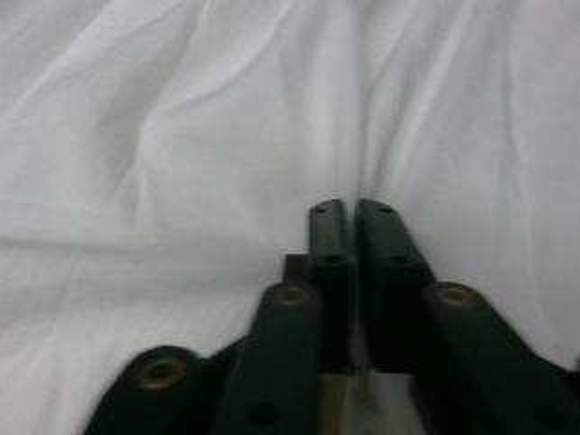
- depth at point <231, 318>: 11.0 cm
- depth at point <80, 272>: 12.1 cm
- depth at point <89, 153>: 14.7 cm
